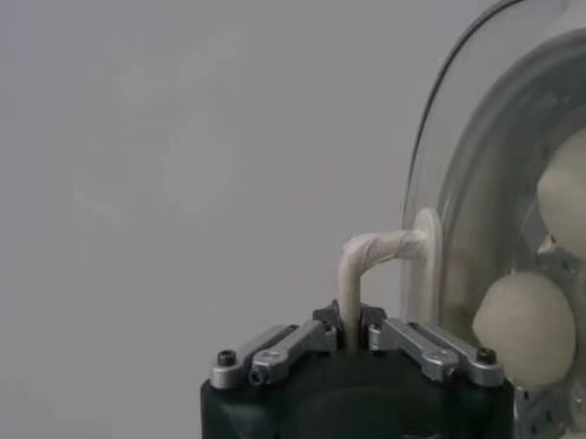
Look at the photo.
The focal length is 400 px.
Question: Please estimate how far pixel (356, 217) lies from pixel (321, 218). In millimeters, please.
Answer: 45 mm.

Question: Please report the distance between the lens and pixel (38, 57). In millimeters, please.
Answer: 520 mm.

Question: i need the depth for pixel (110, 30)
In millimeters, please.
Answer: 523 mm.

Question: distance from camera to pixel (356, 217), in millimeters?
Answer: 511 mm.

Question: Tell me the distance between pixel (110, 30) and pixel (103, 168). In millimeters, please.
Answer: 180 mm.

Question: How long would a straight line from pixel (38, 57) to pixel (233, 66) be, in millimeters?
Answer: 241 mm.

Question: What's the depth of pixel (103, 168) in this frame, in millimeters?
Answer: 505 mm.

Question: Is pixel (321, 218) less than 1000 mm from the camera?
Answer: Yes.

